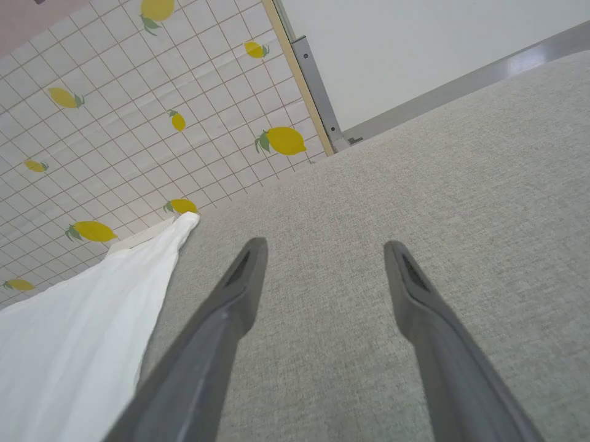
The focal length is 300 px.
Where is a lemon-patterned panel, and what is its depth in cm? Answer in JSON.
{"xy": [74, 123], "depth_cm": 65.9}
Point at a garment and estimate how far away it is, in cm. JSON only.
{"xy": [44, 344], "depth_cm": 22.8}
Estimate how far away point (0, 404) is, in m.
0.19
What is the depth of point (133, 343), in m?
0.18
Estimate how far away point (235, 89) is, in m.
0.67
